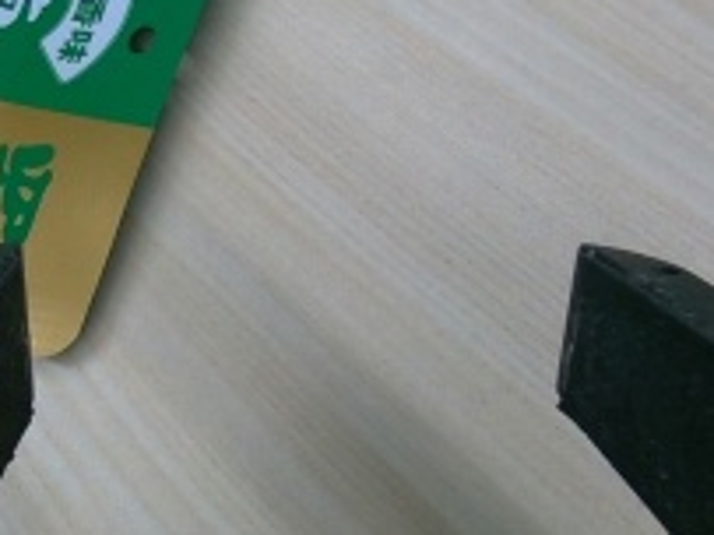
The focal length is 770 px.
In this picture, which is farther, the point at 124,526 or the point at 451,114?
the point at 451,114

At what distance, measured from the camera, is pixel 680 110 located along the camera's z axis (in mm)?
177

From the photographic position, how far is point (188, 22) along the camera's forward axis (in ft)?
0.588

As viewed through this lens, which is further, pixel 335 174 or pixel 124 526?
pixel 335 174

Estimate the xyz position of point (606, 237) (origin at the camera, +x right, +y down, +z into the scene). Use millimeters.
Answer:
(51, -6, 170)

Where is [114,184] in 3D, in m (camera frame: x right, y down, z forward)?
(-0.056, -0.019, 0.171)

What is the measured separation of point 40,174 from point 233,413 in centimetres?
7.6

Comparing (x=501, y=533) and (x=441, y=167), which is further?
(x=441, y=167)

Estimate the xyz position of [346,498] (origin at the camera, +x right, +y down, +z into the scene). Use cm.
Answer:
(-0.3, 4.7, 15.7)

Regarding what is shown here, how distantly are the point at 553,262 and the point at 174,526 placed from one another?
3.82 inches

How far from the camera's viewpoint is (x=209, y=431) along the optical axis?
163 mm

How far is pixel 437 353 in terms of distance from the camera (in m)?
0.165

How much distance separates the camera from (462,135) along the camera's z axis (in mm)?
179

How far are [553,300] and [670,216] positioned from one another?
0.030 m

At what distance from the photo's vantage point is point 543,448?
0.519 feet

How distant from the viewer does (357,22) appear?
0.190 metres

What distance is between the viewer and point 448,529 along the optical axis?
155 millimetres

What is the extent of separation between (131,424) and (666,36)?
147 millimetres

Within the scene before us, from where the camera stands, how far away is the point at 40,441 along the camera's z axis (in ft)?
0.540

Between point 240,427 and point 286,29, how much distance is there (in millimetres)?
99
